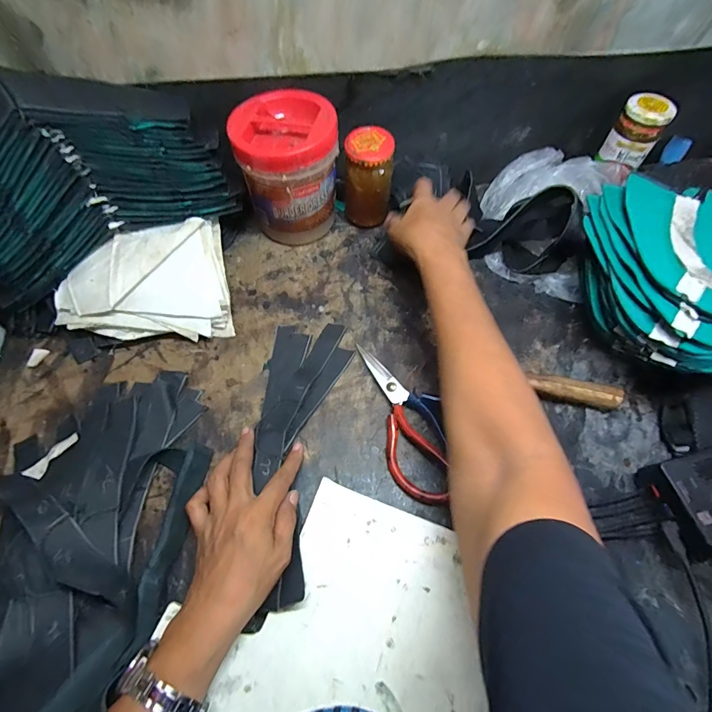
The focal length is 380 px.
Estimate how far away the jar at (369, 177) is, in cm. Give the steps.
Opposite edges: (369, 125), (369, 228)
Real size: about 13.6 cm
Apparent size = 228 - 125 = 103 px
Distance = focal length * real size / apparent size = 380 * 13.6 / 103 = 50.2 cm
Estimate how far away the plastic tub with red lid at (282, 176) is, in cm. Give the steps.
Opposite edges: (284, 88), (284, 245)
Real size: about 19.8 cm
Apparent size = 245 - 88 = 157 px
Distance = focal length * real size / apparent size = 380 * 19.8 / 157 = 47.9 cm
